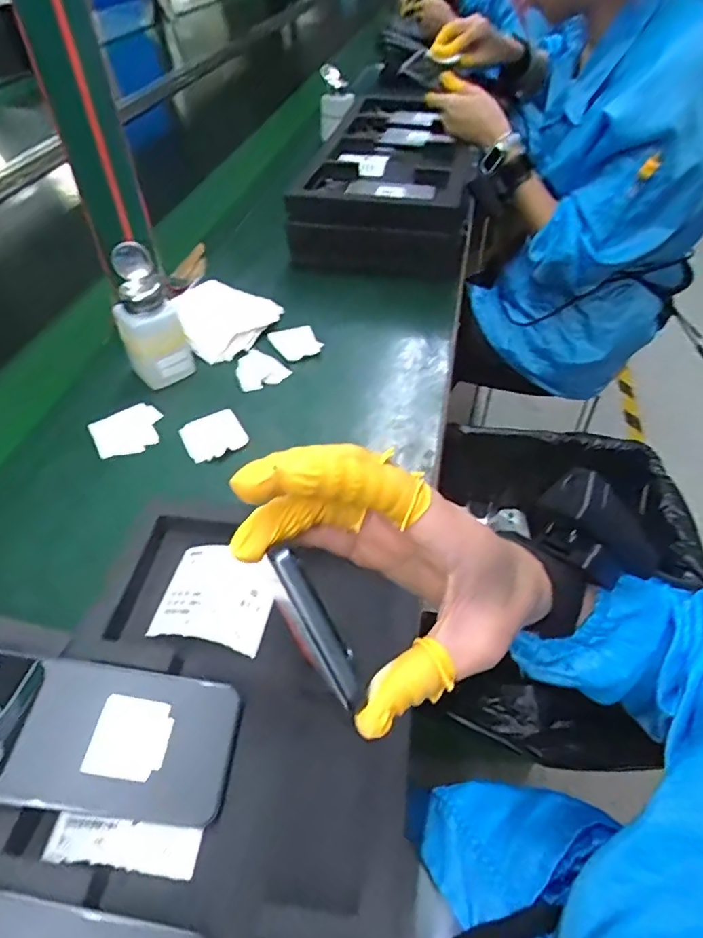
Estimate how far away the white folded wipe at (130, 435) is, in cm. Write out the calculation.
Edge pixels: (94, 444), (163, 415)
Actual size ≈ 7.4 cm
Apparent size = √((163 - 94)² + (444 - 415)²) = 75 px
Focal length ≈ 540 px
Distance = focal length × actual size / apparent size = 540 × 7.4 / 75 = 53.3 cm
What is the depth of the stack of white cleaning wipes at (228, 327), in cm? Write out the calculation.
Edge pixels: (195, 354), (277, 304)
Actual size ≈ 11.5 cm
Apparent size = √((277 - 195)² + (354 - 304)²) = 96 px
Distance = focal length × actual size / apparent size = 540 × 11.5 / 96 = 64.7 cm
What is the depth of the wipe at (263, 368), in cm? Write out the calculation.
Edge pixels: (235, 371), (292, 371)
Actual size ≈ 6.2 cm
Apparent size = 292 - 235 = 57 px
Distance = focal length × actual size / apparent size = 540 × 6.2 / 57 = 58.7 cm
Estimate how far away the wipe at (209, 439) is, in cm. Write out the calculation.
Edge pixels: (184, 448), (241, 425)
Actual size ≈ 5.9 cm
Apparent size = √((241 - 184)² + (448 - 425)²) = 61 px
Distance = focal length × actual size / apparent size = 540 × 5.9 / 61 = 52.2 cm
